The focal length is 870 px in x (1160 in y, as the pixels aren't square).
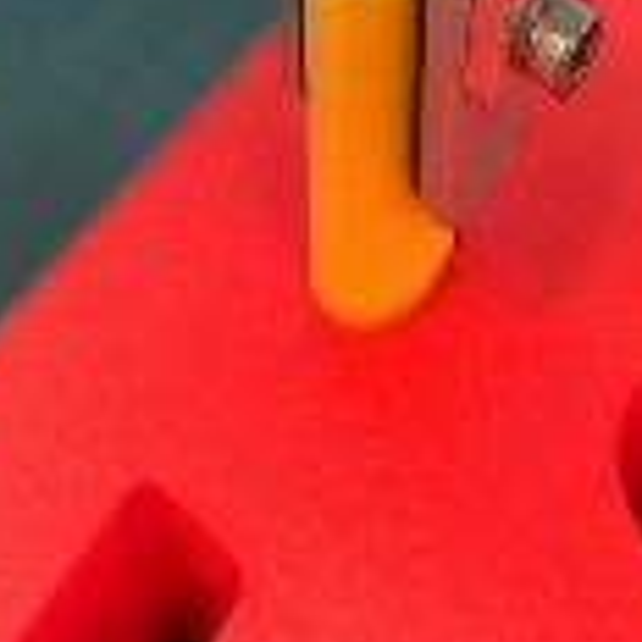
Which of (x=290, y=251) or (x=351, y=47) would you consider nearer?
(x=351, y=47)

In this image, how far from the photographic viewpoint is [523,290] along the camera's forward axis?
16.6cm

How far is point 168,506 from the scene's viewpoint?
14.6 cm

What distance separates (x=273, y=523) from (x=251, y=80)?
8.3cm

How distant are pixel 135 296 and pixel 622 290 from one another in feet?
0.307

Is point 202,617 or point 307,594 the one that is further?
point 202,617

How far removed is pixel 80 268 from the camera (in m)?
0.167

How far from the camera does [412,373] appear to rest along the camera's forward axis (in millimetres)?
156

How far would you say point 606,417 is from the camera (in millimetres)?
152

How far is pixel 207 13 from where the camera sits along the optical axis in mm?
282

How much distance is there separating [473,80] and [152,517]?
0.078 m

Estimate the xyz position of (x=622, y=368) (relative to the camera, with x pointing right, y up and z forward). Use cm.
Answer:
(5.6, -0.6, 15.7)

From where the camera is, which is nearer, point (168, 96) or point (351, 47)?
point (351, 47)

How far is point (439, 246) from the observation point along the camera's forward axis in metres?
0.157

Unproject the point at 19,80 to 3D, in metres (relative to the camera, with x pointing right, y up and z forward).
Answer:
(-0.092, 0.055, 0.265)

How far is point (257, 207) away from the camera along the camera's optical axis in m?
0.175

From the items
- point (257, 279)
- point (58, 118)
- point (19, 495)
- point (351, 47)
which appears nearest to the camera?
point (351, 47)

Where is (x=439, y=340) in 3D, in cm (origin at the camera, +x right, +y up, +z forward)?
(2.2, -0.3, 16.0)

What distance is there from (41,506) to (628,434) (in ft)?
0.344

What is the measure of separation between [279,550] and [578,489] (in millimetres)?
51

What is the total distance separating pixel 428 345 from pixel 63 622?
7.2cm

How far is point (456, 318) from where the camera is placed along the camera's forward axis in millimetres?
162

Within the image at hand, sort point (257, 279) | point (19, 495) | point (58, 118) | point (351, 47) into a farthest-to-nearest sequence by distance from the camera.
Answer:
point (58, 118), point (257, 279), point (19, 495), point (351, 47)
